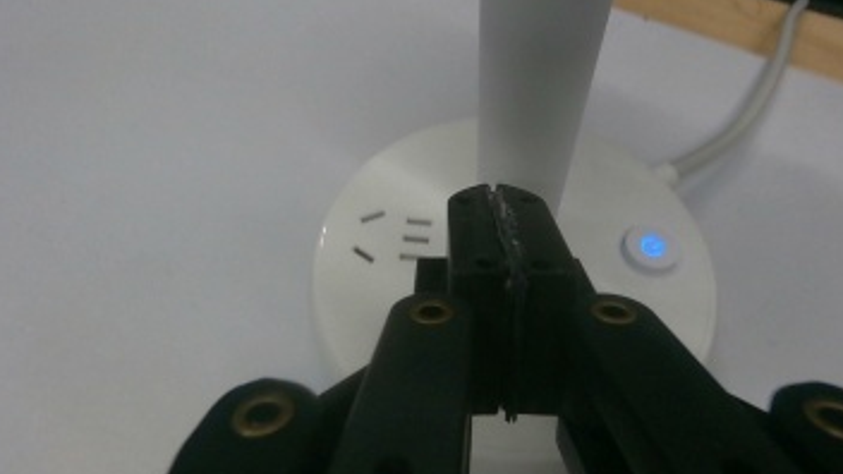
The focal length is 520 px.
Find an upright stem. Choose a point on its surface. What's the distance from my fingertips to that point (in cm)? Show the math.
Where the fingertips would meet: at (481, 233), depth ≈ 11.2 cm
Upright stem: at (544, 49), depth ≈ 8.9 cm
Forward = object depth - fingertip depth = 8.9 - 11.2 = -2.3 cm
Right of the fingertips ≈ 0.9 cm
Down from the fingertips ≈ -3.3 cm
Total distance = √(forward² + right² + down²) = √((-2.3)² + 0.9² + (-3.3)²) = 4.1 cm
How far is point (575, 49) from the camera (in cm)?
8.9
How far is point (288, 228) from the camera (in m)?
0.193
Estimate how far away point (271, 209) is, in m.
0.199
